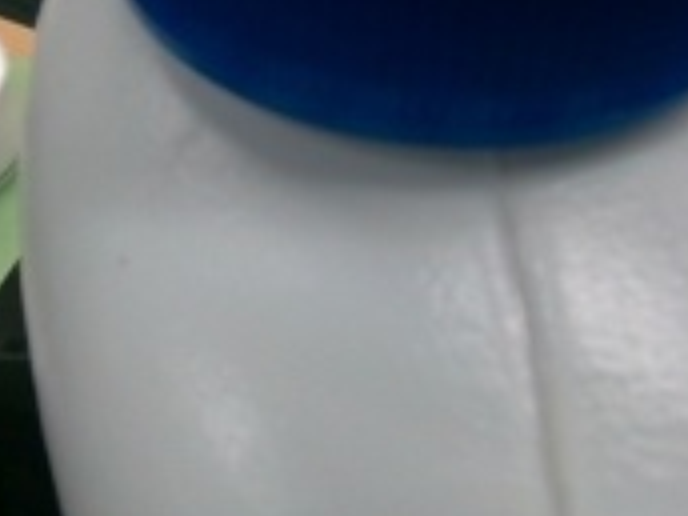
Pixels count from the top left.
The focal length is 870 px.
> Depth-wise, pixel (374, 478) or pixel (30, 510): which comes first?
Pixel (374, 478).
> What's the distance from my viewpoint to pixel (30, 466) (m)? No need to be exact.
0.08 m.
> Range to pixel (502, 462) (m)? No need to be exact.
0.06 m.
